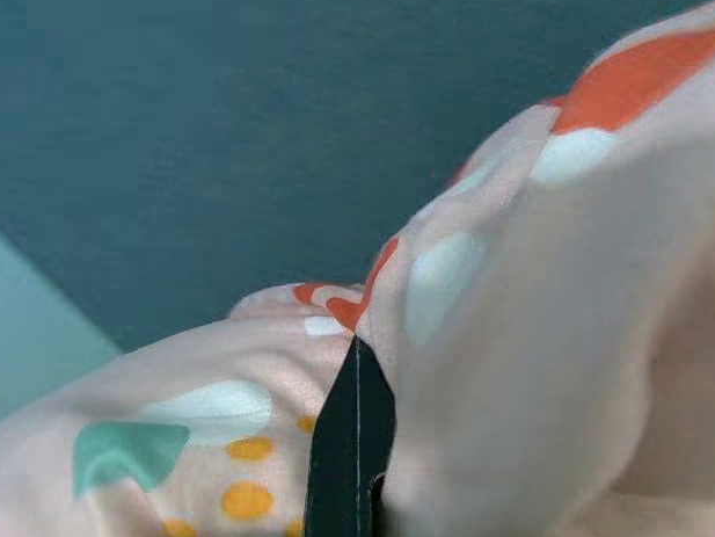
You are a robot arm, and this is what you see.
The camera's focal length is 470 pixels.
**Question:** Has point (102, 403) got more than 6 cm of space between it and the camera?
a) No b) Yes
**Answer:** b

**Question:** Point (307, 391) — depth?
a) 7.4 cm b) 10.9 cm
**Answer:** b

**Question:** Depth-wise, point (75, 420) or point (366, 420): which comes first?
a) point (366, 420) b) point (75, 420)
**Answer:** a

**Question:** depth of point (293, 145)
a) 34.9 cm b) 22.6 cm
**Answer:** b

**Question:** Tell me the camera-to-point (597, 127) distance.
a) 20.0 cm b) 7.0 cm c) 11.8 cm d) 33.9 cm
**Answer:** b

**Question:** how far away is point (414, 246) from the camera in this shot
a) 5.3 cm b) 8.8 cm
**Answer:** b

